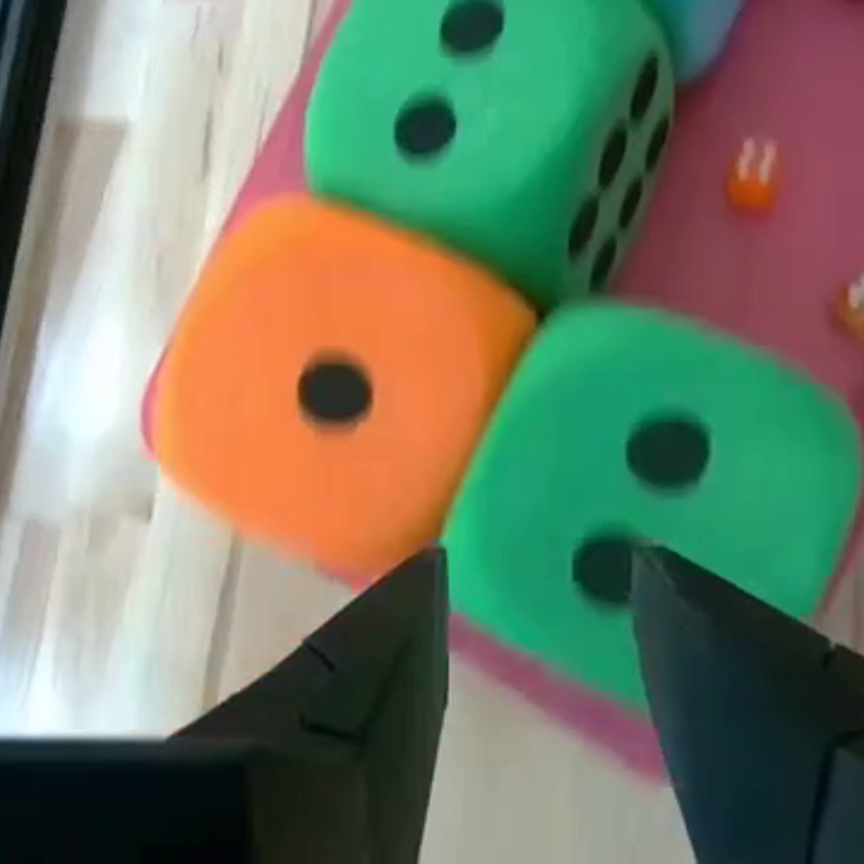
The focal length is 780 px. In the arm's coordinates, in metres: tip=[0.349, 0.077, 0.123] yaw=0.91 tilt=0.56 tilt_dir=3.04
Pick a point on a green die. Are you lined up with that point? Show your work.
Green die: at (668, 442)
Going straight down, the gripper lands at: (607, 561)
Error right in the picture ≈ 0.013 m
Error up in the picture ≈ 0.024 m
Picture right, in the arm's axes = (cos(yaw), sin(yaw)) = (cos(0.91), sin(0.91)) = (0.614, 0.790)
Picture up, in the arm's axes = (-sin(yaw), cos(yaw)) = (-0.790, 0.614)
Move = error right × picture right + error up × picture up = 0.013 × (0.614, 0.790) + 0.024 × (-0.790, 0.614) = (-0.011, 0.025) m
New position = tip + move = (0.349, 0.077) + (-0.011, 0.025) = (0.338, 0.102) m
Distance to move = √((-0.011)² + 0.025²) = 0.027 m
Lined up (within 0.02 m)? 0.027 ≥ 0.02, so no
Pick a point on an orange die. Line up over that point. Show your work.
Orange die: at (349, 339)
Going straight down, the gripper lands at: (607, 561)
Error right in the picture ≈ -0.056 m
Error up in the picture ≈ 0.050 m
Picture right, in the arm's axes = (cos(yaw), sin(yaw)) = (cos(0.91), sin(0.91)) = (0.614, 0.790)
Picture up, in the arm's axes = (-sin(yaw), cos(yaw)) = (-0.790, 0.614)
Move = error right × picture right + error up × picture up = -0.056 × (0.614, 0.790) + 0.050 × (-0.790, 0.614) = (-0.074, -0.014) m
New position = tip + move = (0.349, 0.077) + (-0.074, -0.014) = (0.275, 0.063) m
Distance to move = √((-0.074)² + (-0.014)²) = 0.075 m
Lined up before the move (within 0.02 m)? 0.075 ≥ 0.02, so no
